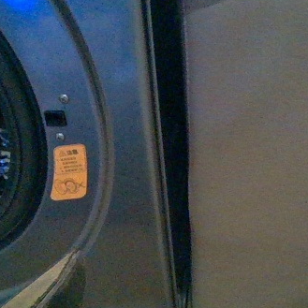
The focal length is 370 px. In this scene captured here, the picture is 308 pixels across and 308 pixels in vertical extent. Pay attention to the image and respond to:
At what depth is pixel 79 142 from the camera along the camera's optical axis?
35.4 centimetres

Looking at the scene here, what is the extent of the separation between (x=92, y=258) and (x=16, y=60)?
0.731 feet

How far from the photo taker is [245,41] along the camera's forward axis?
1.007ft

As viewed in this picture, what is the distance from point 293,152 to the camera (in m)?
0.351

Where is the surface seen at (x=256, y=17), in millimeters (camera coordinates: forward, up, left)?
(296, 110, -82)

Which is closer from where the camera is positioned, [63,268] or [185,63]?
[63,268]

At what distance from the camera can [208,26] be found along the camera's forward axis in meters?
0.308

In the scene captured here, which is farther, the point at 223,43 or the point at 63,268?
the point at 223,43

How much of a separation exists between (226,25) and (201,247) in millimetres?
254

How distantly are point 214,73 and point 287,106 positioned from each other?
0.073 m

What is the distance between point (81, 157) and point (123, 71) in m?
0.098

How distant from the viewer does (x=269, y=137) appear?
1.138ft

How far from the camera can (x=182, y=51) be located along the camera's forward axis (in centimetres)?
35.6

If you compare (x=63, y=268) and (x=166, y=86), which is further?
(x=166, y=86)

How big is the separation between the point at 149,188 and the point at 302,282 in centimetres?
24.2

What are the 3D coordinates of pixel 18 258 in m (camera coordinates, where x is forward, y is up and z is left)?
(0.443, -0.121, 0.155)

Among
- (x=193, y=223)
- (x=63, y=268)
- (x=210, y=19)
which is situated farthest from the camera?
(x=193, y=223)

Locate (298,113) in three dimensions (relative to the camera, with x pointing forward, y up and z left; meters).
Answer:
(0.329, 0.038, -0.132)

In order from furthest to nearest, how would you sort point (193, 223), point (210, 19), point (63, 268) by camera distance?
point (193, 223), point (210, 19), point (63, 268)

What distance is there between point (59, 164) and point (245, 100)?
186mm

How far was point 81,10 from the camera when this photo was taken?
0.292m

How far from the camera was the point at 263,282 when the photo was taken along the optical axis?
0.454 metres

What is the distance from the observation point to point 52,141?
0.358 m
